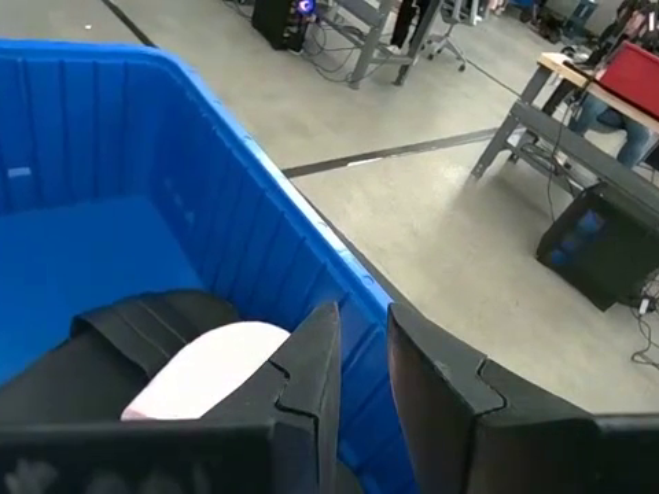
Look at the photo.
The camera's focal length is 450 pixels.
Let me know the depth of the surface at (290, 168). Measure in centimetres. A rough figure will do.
243
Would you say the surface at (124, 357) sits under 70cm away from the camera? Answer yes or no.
yes
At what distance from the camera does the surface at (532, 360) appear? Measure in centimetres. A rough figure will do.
198
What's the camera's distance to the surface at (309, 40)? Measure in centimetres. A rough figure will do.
362
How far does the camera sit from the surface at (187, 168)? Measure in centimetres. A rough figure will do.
50
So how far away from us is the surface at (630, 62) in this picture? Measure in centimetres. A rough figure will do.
222
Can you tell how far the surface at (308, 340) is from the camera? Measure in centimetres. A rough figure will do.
8
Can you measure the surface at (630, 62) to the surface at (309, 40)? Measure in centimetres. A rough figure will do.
231
